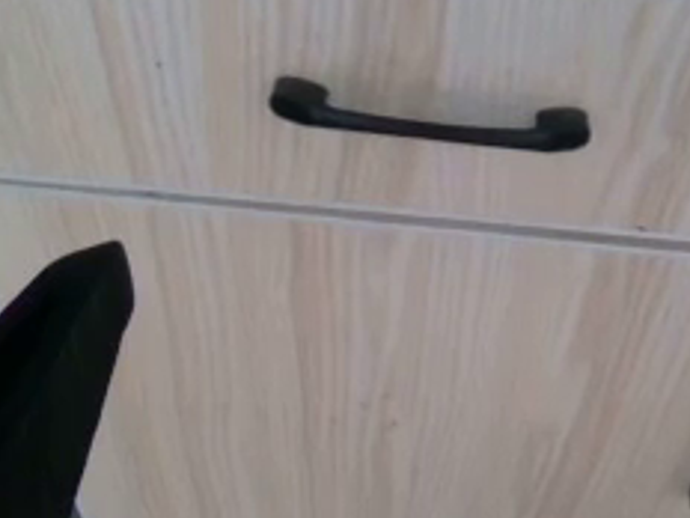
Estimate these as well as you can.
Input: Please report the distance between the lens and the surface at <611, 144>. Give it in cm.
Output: 37.7
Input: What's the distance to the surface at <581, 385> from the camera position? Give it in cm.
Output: 49.2
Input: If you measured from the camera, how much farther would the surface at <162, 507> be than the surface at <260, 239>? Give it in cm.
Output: 19.8
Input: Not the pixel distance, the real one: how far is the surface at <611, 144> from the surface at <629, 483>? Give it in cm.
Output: 25.8
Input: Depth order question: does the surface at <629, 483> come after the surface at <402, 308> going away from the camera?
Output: Yes
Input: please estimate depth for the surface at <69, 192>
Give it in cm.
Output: 43.7
